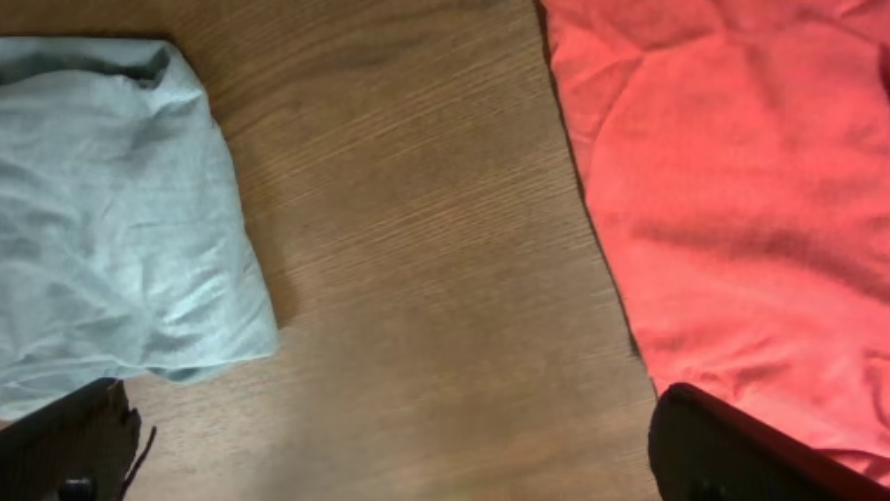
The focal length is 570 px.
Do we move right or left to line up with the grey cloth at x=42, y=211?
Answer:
left
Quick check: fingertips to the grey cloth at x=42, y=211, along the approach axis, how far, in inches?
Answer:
7.0
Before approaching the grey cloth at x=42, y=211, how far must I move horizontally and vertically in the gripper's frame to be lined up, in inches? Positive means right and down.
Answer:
-6.8, 1.9
